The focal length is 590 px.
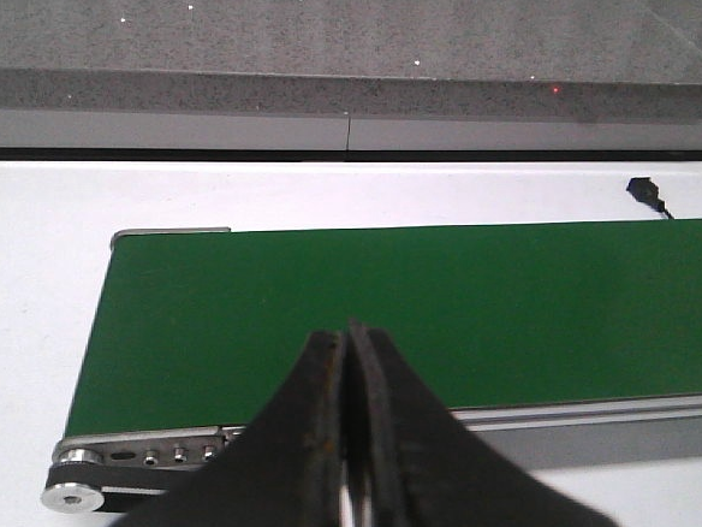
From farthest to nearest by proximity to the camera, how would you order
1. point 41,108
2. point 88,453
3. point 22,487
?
point 41,108, point 22,487, point 88,453

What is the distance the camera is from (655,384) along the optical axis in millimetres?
347

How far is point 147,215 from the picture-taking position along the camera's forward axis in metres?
0.525

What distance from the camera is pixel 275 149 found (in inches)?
23.56

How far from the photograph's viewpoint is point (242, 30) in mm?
593

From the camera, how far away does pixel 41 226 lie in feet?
1.662

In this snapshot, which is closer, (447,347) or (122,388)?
(122,388)

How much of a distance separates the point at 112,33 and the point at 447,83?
33.1 cm

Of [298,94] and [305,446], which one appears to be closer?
[305,446]

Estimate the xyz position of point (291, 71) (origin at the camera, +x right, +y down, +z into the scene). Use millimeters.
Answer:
(-55, -177, 536)

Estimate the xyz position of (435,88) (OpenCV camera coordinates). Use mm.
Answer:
(80, -165, 550)

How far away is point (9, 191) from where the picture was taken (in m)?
0.538

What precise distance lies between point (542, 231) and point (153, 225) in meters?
0.325

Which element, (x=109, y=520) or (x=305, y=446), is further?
(x=109, y=520)

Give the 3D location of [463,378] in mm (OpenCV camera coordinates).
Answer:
(64, 65, 340)

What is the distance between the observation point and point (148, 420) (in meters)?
0.307

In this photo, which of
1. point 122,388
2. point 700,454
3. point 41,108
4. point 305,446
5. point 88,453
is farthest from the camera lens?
point 41,108

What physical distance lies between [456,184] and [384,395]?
1.694 feet

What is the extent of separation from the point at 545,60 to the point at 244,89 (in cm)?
29.8

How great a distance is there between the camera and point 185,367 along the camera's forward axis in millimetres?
332

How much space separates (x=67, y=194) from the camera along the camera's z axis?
21.30 inches

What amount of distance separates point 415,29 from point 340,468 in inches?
24.10

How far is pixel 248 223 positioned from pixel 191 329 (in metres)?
0.191
